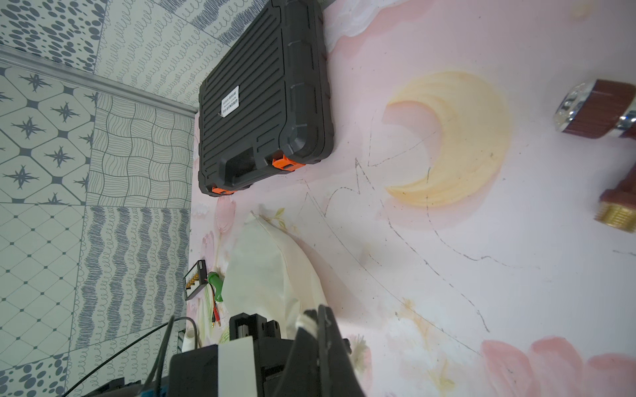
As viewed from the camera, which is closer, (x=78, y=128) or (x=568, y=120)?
(x=568, y=120)

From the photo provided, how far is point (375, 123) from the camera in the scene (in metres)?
0.32

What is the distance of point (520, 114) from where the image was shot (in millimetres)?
214

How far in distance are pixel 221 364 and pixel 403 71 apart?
1.116 ft

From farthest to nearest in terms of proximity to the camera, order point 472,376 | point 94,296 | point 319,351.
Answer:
point 94,296, point 472,376, point 319,351

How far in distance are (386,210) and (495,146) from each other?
13.2cm

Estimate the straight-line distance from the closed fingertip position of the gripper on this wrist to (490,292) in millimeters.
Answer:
217

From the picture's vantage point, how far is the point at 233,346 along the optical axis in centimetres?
13.4

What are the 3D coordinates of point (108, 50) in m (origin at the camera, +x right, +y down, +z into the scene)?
(-0.506, -0.327, 0.543)

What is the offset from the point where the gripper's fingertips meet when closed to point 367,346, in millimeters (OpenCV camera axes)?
(70, 143, 207)

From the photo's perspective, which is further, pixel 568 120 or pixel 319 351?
pixel 568 120

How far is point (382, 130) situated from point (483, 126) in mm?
113

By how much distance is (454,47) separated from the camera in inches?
10.09

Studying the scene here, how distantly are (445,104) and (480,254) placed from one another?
0.522 feet

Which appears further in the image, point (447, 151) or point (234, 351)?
point (447, 151)

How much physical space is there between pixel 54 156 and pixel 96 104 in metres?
0.17

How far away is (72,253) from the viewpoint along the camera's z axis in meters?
0.59

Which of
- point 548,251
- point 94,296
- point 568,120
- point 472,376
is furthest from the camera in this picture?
point 94,296

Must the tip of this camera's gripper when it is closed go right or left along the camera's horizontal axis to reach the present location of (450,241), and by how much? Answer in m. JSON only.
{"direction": "right", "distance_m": 0.150}

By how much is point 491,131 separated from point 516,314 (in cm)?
16.6

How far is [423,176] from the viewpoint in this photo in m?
0.27

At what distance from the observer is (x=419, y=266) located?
265 millimetres

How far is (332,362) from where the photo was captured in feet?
0.21

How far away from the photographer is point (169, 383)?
11.9 centimetres

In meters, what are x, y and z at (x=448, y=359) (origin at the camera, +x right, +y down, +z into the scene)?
(0.144, 0.167, 0.239)

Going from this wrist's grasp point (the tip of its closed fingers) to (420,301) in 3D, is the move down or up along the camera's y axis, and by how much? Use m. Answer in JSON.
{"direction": "down", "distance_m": 0.068}

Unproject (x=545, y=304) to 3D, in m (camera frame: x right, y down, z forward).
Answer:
(0.202, 0.091, 0.195)
